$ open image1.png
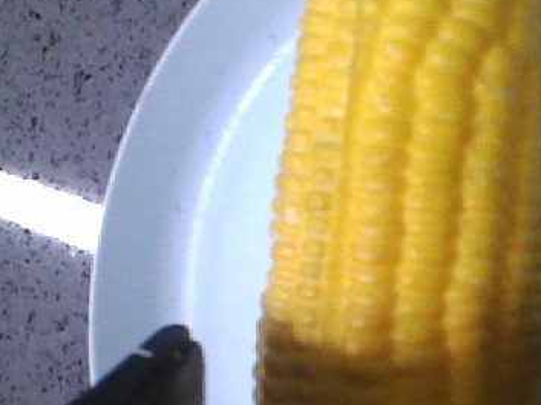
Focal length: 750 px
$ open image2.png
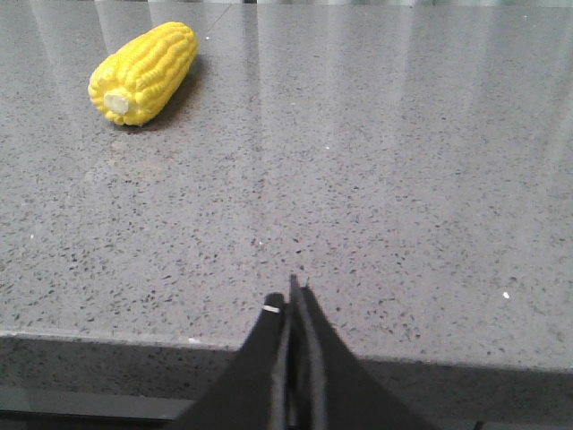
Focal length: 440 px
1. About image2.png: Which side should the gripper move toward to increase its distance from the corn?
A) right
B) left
A
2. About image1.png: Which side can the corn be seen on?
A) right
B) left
A
